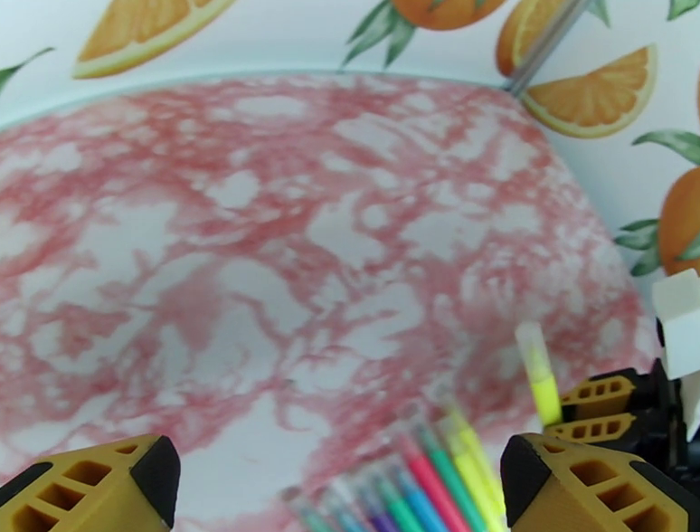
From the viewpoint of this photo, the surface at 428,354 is 12.7 in away.
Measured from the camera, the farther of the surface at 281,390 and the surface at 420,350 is the surface at 420,350.
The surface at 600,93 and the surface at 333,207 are 23.6 in apart.
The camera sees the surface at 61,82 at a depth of 11.6 in.
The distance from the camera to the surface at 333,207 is 14.2 in.
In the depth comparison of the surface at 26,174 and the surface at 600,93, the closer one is the surface at 26,174.
